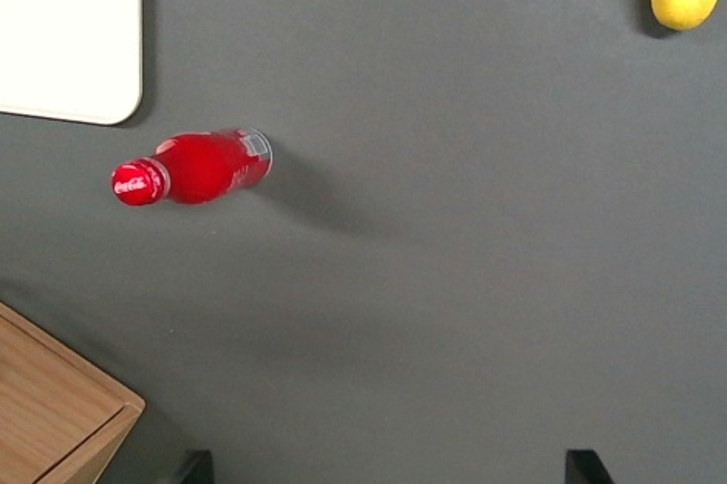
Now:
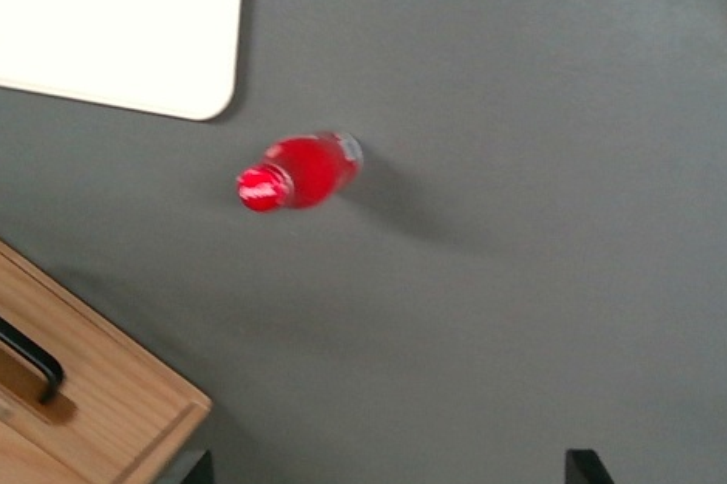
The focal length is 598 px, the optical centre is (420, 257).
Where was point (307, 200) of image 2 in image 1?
[199, 195]
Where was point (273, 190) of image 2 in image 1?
[144, 184]
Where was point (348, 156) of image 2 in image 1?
[251, 152]
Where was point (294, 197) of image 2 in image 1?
[173, 191]
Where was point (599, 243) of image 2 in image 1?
[512, 226]
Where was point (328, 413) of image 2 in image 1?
[261, 409]
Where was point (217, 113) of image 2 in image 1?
[127, 117]
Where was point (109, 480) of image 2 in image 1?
[24, 482]
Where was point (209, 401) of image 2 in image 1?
[143, 402]
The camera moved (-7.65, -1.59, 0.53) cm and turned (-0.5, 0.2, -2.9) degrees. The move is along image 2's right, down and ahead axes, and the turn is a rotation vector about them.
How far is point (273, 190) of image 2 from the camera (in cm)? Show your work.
Same point in image 1: (144, 184)
Lens distortion: small
Without the rotation = (144, 184) rotated by (0.5, -0.2, 2.9) degrees = (145, 165)
Disparity in x = 145 − 273 = -128 px
Pixels from centre = 145 − 420 = -275 px
Depth = (focal length × move right − pixels from centre × move ahead) ÷ disparity = (598 × (-7.65) − (-275) × 0.53) ÷ (-128) = (-4574.7 − (-145.75)) ÷ (-128) = -4428.95 ÷ (-128) = 34.6 cm
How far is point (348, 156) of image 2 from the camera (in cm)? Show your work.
Same point in image 1: (251, 152)
Lens distortion: small
Without the rotation = (251, 152) rotated by (0.5, -0.2, 2.9) degrees = (254, 138)
Disparity in x = 254 − 348 = -94 px
Pixels from centre = 254 − 420 = -166 px
Depth = (focal length × move right − pixels from centre × move ahead) ÷ disparity = (598 × (-7.65) − (-166) × 0.53) ÷ (-94) = (-4574.7 − (-87.98)) ÷ (-94) = -4486.72 ÷ (-94) = 47.7 cm
